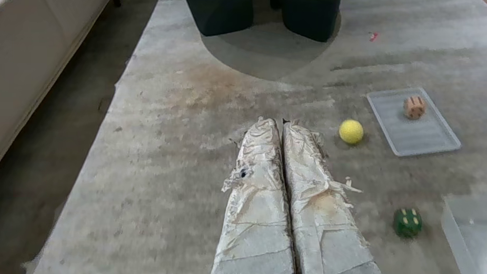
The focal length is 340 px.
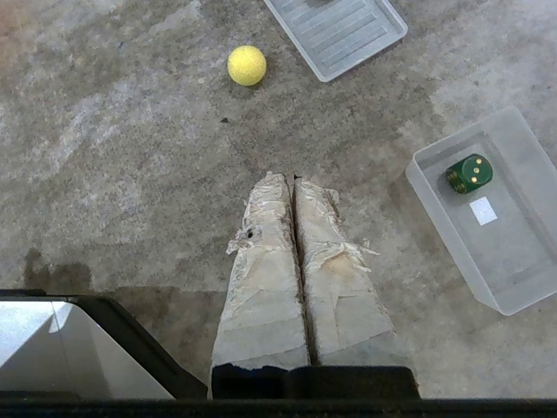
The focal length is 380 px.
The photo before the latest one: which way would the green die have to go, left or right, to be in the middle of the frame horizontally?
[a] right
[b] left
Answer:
[b]
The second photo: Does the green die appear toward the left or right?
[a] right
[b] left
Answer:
[a]
